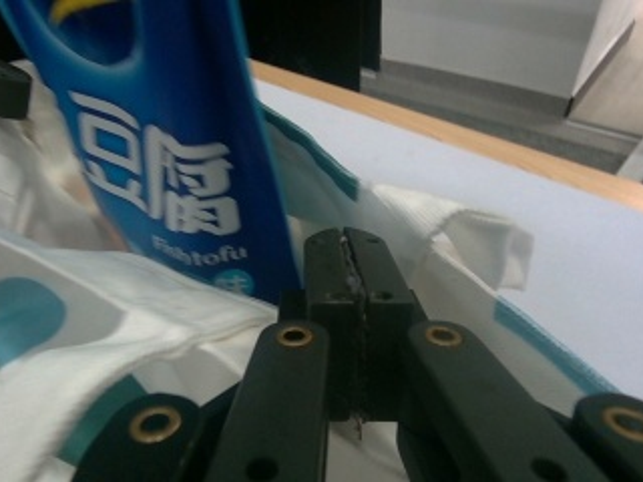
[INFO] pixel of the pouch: (x=159, y=141)
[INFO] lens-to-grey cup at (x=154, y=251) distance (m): Not found.
